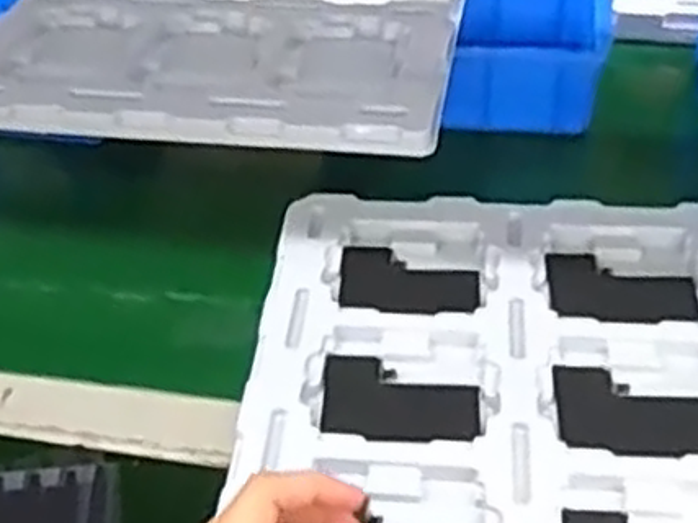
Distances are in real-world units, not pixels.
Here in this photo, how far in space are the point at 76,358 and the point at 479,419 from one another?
16.92 inches

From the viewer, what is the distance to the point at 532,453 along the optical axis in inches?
19.32

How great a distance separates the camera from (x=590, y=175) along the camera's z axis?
76.4 centimetres

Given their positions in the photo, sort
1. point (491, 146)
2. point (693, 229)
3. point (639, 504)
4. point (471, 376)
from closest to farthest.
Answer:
point (639, 504)
point (471, 376)
point (693, 229)
point (491, 146)

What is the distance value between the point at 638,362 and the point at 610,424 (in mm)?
46

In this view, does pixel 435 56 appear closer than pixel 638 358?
No

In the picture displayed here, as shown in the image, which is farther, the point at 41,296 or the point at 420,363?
the point at 41,296

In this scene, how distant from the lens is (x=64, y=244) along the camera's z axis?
0.80 metres

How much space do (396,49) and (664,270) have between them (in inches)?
8.45

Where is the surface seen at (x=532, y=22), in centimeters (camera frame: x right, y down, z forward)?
(13.4, -17.6, 77.7)

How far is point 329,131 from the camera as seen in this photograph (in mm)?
599

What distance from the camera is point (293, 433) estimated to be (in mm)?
504

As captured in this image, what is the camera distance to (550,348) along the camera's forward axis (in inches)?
21.44

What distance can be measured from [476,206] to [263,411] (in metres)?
0.20

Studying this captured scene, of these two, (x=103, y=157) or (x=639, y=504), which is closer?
(x=639, y=504)

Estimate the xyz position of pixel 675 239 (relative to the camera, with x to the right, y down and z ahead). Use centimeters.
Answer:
(18.9, -1.3, 61.2)

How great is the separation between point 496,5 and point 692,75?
0.15 meters

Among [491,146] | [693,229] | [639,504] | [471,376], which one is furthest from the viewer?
[491,146]

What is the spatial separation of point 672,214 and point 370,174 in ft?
0.75

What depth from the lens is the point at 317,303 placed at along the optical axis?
574 millimetres

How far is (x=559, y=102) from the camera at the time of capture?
698mm

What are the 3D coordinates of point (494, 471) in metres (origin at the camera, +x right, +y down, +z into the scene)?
(0.068, 0.098, 0.484)

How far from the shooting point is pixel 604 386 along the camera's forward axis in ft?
1.75
